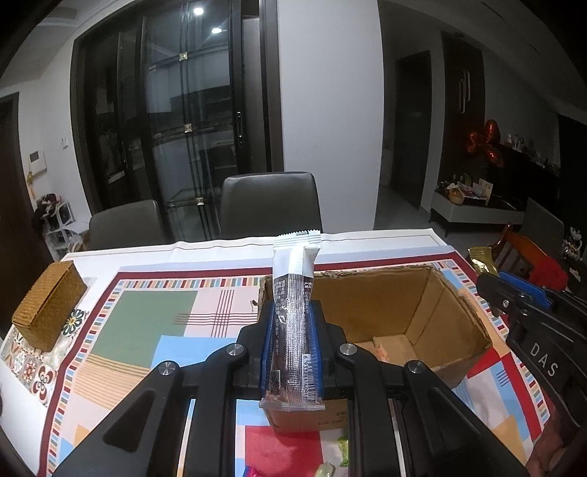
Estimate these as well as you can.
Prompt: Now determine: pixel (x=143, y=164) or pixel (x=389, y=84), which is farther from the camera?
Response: pixel (x=389, y=84)

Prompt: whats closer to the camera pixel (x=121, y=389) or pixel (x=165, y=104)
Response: pixel (x=121, y=389)

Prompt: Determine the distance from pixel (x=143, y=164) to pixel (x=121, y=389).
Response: about 61.2 inches

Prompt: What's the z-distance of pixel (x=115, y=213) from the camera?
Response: about 25.6 inches

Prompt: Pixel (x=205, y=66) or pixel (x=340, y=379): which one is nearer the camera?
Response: pixel (x=340, y=379)

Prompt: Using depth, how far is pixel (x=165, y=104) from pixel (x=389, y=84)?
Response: about 121.2 inches

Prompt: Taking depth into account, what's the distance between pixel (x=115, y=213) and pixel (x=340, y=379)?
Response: about 35.9 inches

